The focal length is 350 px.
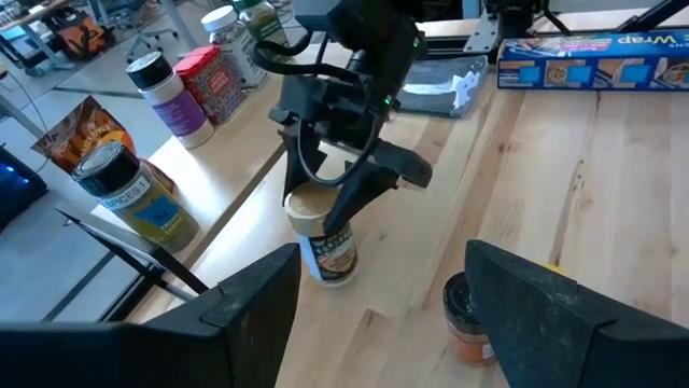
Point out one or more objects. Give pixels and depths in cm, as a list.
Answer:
- tan-lidded spice jar (326, 239): 34.3 cm

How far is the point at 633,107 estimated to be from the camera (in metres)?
0.479

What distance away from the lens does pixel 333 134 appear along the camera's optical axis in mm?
323

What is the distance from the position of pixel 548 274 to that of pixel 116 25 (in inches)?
212.66

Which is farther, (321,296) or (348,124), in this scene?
(321,296)

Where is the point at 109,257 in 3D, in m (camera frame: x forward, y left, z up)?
(1.843, 1.268, -0.320)

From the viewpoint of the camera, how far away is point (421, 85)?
64.1 centimetres

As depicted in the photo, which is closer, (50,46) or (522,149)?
(522,149)

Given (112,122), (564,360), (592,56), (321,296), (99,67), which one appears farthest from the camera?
(99,67)

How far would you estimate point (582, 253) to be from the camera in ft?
1.203

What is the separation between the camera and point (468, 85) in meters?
0.597

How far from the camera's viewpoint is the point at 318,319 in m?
0.404

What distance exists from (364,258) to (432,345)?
0.133 m

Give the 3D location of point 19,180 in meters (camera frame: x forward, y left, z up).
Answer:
(2.447, 2.319, 0.116)

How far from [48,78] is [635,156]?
5.848 m

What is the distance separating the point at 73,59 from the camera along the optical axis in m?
4.504

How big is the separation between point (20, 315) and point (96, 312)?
19.76 inches

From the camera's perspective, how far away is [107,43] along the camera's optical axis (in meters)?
4.459
